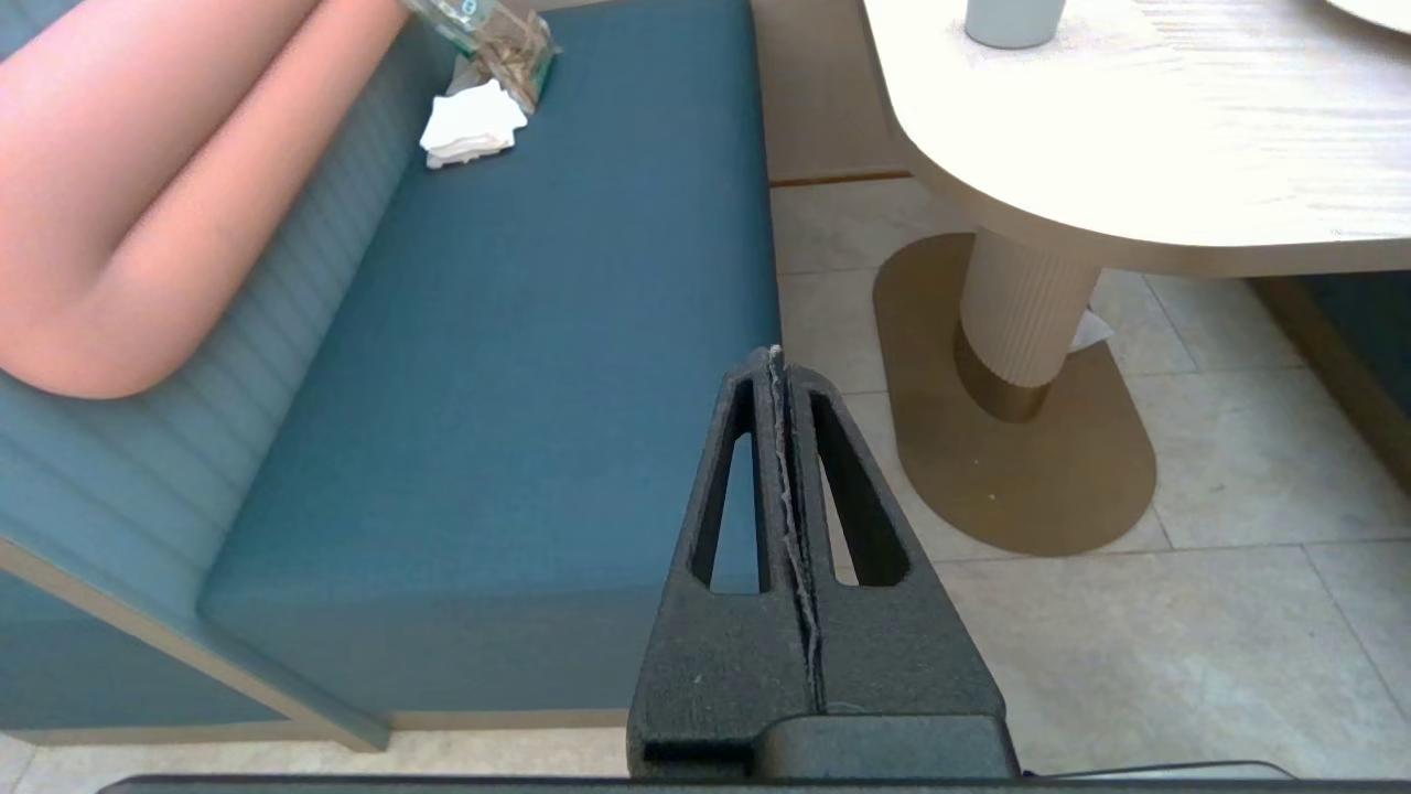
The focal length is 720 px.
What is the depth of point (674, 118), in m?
1.00
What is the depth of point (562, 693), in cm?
76.4
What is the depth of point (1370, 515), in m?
1.03
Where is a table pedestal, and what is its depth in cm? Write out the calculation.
Position in the image: (1021, 433)
Edge pixels: (893, 413), (1118, 375)
Span in the image = √((1118 - 893)² + (413 - 375)²) = 228 px
Real span ≈ 38.4 cm
Depth = focal length · real span / span in the image = 720 · 38.4 / 228 = 121.3 cm
